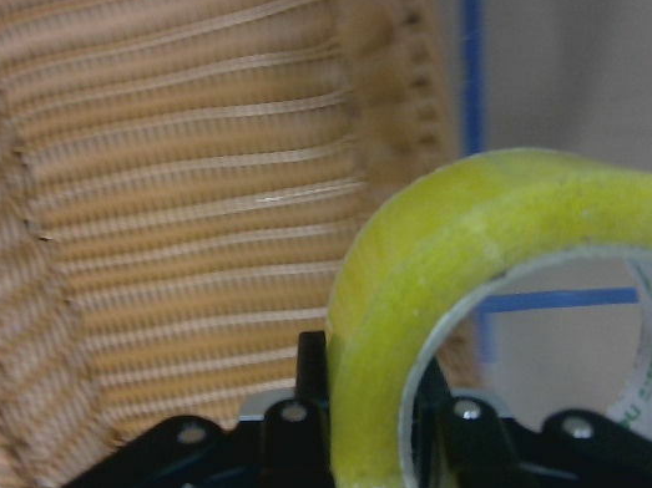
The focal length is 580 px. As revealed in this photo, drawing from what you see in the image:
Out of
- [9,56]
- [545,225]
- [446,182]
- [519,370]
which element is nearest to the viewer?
[545,225]

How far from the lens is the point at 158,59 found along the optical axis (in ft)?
0.933

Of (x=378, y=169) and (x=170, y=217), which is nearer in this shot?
(x=378, y=169)

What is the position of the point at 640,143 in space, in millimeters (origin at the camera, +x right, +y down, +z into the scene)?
(159, -51, 295)

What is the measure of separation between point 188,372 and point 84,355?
5.9 cm

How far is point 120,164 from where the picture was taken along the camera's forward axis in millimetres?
301

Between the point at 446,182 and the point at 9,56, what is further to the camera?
the point at 9,56

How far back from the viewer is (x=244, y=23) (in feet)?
0.914

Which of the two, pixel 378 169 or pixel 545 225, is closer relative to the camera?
pixel 545 225

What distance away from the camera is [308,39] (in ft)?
0.921

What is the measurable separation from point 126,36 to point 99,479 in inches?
9.52

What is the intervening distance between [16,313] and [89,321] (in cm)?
4.1

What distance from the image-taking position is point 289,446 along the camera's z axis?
3.96 inches

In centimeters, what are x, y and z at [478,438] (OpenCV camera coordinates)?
(2.6, 3.4, 10.2)

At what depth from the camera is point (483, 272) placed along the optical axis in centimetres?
12.2

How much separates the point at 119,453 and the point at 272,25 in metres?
0.228

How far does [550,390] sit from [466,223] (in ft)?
0.860

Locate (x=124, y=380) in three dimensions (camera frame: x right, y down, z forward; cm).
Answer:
(-11.7, 7.9, 34.0)

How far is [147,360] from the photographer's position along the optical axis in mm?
337

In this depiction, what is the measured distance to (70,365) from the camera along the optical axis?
323 millimetres

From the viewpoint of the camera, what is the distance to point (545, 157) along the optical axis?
0.144m

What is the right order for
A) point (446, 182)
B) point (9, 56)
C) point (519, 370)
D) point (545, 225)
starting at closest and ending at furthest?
point (545, 225) → point (446, 182) → point (9, 56) → point (519, 370)
